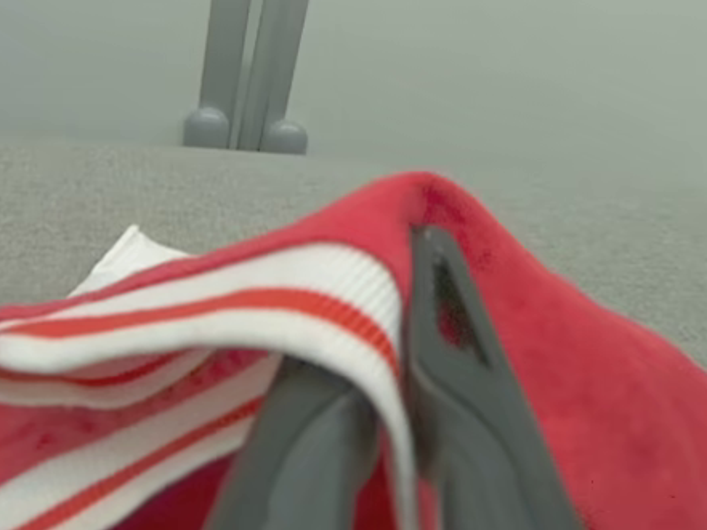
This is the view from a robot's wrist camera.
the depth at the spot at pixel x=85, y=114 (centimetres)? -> About 67.0 cm from the camera.
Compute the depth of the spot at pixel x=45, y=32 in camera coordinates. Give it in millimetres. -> The depth is 619 mm.
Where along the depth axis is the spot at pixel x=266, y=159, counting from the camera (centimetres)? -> Estimated at 40.0 cm.
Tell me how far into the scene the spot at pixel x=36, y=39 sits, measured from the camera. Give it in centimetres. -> Close to 62.0 cm.
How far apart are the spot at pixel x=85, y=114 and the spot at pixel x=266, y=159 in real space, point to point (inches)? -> approx 13.3 in
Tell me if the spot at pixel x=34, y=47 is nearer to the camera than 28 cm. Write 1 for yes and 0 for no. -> 0
